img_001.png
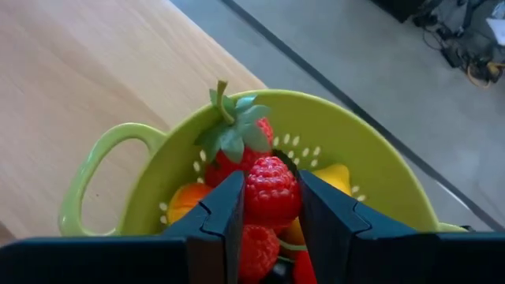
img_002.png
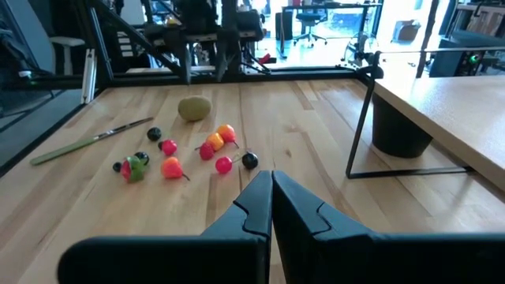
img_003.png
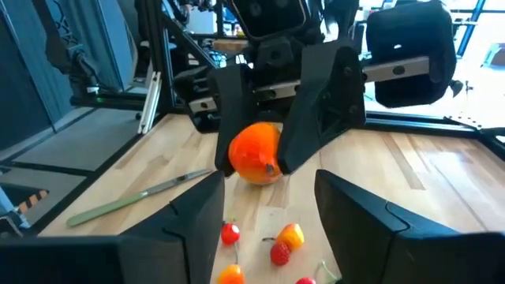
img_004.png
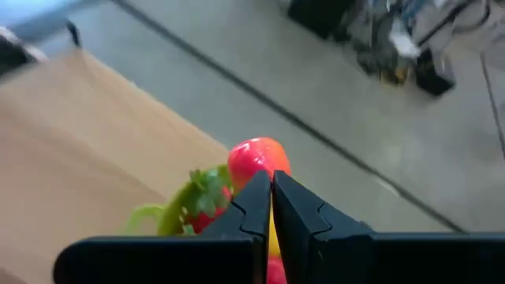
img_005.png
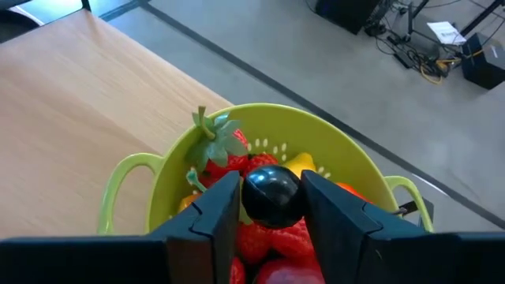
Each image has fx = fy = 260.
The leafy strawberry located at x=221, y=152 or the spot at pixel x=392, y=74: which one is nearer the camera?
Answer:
leafy strawberry located at x=221, y=152
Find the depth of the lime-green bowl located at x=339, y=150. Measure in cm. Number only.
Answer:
18.5
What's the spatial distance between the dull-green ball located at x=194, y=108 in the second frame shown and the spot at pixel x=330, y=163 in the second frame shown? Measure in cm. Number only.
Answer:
28.2
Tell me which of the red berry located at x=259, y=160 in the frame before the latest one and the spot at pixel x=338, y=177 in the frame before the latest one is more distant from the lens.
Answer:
spot at pixel x=338, y=177 in the frame before the latest one
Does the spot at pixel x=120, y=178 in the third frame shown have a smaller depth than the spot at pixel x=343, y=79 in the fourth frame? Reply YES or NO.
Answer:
YES
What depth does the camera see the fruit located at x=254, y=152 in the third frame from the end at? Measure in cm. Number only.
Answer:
11.4
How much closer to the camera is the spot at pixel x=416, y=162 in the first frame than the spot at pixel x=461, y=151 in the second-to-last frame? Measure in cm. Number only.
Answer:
82.8
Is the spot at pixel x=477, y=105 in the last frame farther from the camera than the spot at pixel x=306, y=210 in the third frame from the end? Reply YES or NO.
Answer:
YES
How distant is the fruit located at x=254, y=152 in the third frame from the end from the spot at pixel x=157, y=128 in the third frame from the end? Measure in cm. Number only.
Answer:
52.2
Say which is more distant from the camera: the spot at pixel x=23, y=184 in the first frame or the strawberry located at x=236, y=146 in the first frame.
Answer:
spot at pixel x=23, y=184 in the first frame
